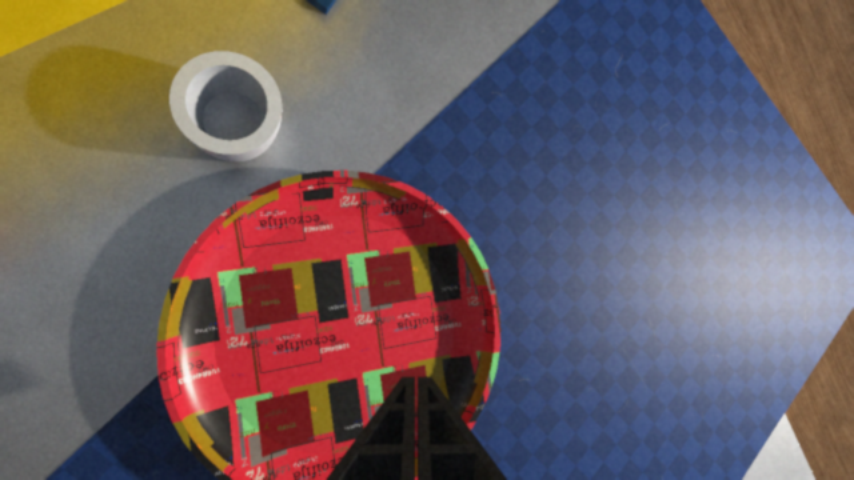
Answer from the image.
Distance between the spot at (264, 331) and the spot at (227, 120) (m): 0.085m
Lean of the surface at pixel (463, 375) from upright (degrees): 61 degrees
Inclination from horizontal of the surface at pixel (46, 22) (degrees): 90 degrees
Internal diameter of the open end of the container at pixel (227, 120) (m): 0.027m
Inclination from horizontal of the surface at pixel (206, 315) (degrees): 22 degrees
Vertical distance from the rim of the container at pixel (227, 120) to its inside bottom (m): 0.023m
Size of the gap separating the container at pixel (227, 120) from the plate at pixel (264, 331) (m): 0.012m
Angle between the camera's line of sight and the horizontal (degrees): 73 degrees
